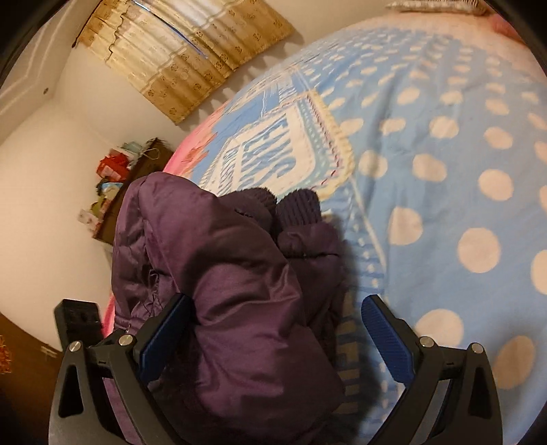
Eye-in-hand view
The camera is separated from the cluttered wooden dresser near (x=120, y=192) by 56.5 inches.
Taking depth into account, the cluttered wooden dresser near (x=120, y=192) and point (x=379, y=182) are 76.5 inches apart.
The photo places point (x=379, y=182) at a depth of 6.1 inches.
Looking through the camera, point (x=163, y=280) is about 4.5 inches away.
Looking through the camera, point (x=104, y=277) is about 60.4 inches away.
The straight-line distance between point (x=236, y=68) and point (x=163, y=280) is 79.0 inches.
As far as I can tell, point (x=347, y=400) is 3.7 inches from the camera.
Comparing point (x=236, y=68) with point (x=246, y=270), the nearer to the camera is point (x=246, y=270).
